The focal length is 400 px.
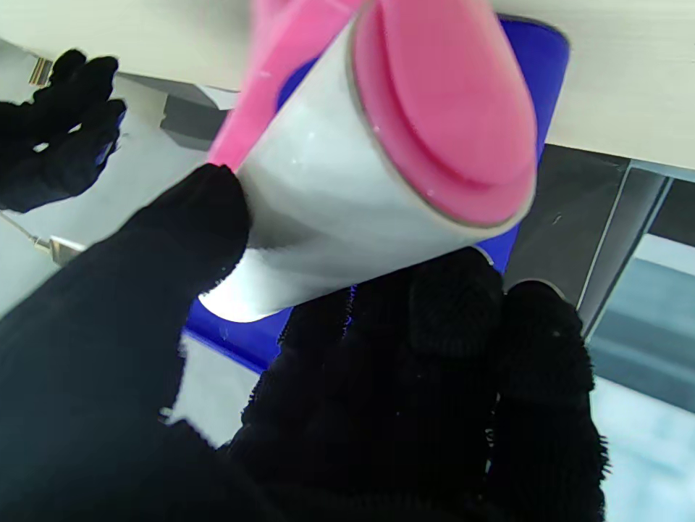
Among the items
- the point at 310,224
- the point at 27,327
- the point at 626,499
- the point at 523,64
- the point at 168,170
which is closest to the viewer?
the point at 27,327

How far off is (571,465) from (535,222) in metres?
0.391

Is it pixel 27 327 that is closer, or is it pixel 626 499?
pixel 27 327

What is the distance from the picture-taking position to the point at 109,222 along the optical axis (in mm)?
750

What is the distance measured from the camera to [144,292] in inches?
2.70

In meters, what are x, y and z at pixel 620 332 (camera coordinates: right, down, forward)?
(0.265, 0.070, 0.405)

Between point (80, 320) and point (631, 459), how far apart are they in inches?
19.06

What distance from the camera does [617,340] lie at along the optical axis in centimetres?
40.5

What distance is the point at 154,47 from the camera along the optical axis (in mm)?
469

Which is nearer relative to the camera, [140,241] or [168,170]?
[140,241]

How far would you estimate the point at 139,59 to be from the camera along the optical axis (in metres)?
0.537

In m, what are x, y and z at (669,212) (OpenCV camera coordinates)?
(0.312, -0.047, 0.410)

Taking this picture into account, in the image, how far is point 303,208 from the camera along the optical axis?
0.090 m

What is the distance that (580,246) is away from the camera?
0.429 m

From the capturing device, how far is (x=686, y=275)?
39.7cm

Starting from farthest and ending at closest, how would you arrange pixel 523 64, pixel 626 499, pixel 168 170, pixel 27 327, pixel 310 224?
pixel 168 170 → pixel 626 499 → pixel 523 64 → pixel 310 224 → pixel 27 327

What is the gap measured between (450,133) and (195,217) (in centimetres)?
5.5

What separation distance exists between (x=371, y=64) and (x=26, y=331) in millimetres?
70

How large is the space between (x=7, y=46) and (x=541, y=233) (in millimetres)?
1028

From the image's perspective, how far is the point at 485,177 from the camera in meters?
0.078

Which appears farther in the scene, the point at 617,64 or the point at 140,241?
the point at 617,64

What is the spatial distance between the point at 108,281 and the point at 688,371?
1.601 ft

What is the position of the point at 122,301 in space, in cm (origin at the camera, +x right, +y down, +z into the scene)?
(-3.9, 0.7, 6.5)
